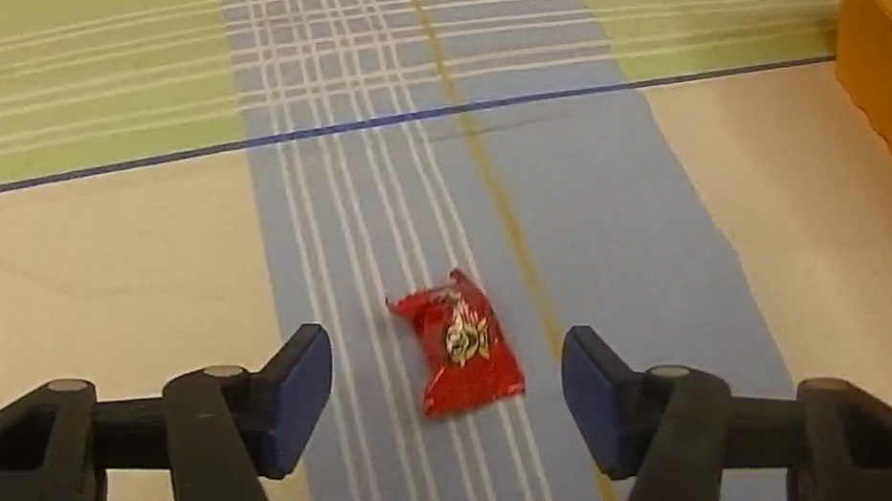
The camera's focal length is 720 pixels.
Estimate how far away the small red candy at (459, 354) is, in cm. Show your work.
Actual size ≈ 3.4 cm
Edges: (437, 287), (477, 406)
Apparent size = sqrt((477 - 437)^2 + (406 - 287)^2) = 126 px
Depth = focal length * actual size / apparent size = 720 * 3.4 / 126 = 19.4 cm
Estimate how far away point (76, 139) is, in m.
0.23
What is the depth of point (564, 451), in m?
0.18
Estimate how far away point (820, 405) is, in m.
0.08
